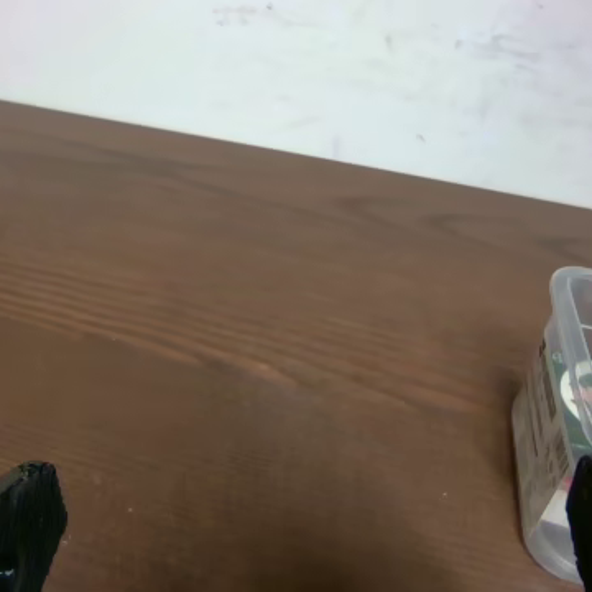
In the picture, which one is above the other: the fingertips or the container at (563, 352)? the container at (563, 352)
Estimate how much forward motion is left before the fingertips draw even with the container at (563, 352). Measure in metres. approx. 0.131 m
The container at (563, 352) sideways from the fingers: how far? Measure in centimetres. right 11.6 cm
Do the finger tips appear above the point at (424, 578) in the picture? yes
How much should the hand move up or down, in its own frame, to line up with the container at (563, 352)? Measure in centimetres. down 5.4 cm
